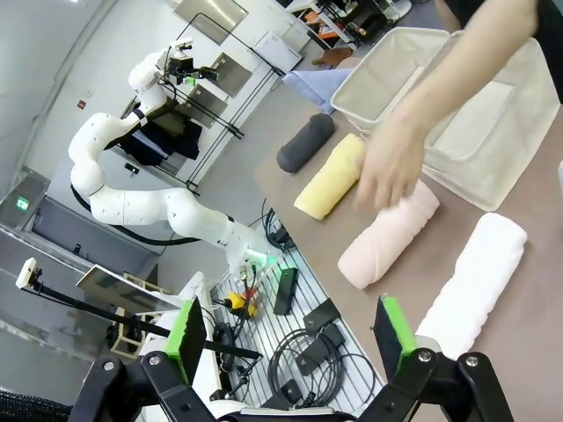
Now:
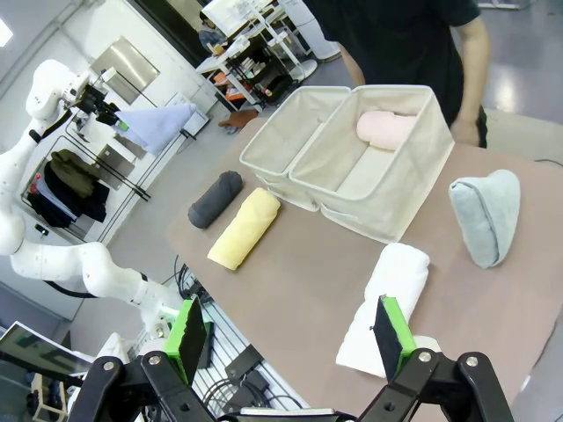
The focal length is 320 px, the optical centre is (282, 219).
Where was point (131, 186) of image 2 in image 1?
[224, 124]
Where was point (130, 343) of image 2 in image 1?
[213, 282]
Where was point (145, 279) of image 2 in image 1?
[232, 220]
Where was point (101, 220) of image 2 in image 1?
[194, 157]
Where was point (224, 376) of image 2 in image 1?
[302, 326]
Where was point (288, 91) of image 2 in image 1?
[383, 31]
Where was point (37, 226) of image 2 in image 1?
[126, 165]
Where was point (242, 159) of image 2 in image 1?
[333, 103]
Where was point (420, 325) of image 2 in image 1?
[506, 308]
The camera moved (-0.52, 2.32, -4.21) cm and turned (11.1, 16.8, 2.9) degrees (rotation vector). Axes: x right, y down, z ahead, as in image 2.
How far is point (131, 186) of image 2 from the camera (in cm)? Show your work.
Same point in image 1: (224, 124)
Lens distortion: too large to triangulate
Depth by eye ≈ 401.7 cm
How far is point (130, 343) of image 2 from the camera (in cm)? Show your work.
Same point in image 1: (213, 282)
Lens distortion: too large to triangulate
Depth by eye ≈ 115.4 cm
